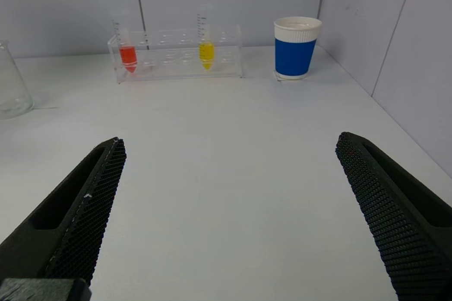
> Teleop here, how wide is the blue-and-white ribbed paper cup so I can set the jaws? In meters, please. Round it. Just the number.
0.06
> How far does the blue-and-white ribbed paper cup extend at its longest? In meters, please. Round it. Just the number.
0.11
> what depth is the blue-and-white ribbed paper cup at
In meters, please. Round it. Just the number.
0.44
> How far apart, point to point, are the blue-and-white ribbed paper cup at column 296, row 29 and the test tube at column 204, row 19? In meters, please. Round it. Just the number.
0.16
